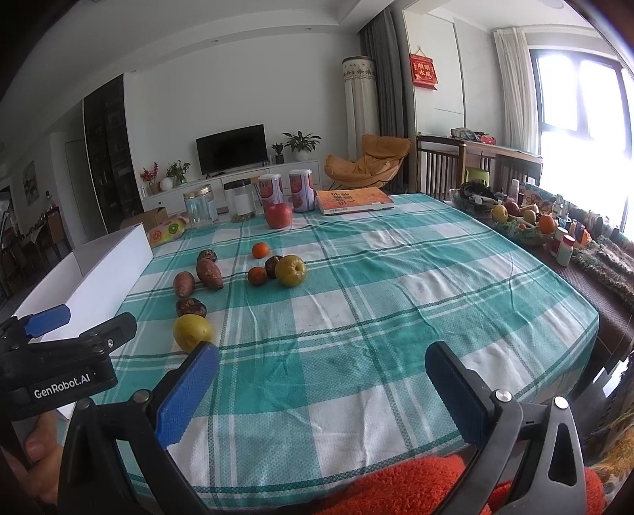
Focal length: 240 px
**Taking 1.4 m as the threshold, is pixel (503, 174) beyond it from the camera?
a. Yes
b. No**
a.

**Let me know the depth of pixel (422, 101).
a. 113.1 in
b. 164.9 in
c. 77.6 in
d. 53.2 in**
c.

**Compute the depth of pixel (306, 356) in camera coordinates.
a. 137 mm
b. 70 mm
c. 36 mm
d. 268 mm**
d.

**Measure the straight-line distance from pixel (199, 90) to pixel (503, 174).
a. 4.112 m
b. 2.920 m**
a.

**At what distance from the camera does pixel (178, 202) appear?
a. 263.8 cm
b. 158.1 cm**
a.

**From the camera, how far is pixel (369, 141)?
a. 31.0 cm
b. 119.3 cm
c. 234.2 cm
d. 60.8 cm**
c.

